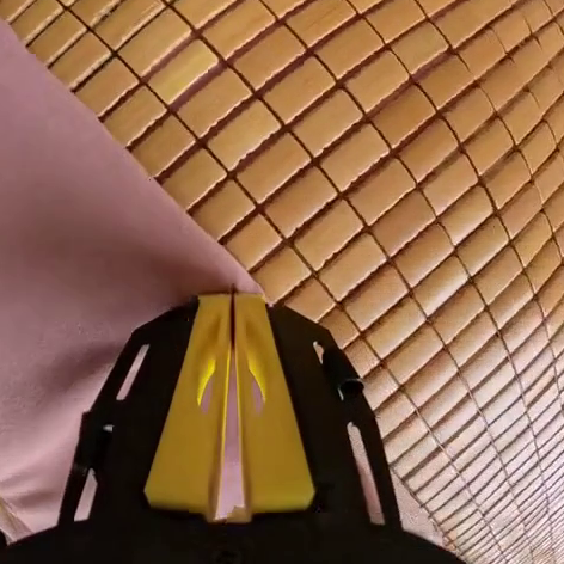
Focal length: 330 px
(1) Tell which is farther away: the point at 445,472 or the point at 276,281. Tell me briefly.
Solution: Looks like the point at 445,472.
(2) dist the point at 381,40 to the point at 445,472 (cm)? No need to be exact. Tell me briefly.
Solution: I get 27 cm.
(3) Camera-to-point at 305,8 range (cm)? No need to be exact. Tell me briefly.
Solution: It's about 13 cm away.
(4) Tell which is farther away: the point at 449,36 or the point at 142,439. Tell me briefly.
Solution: That would be the point at 449,36.
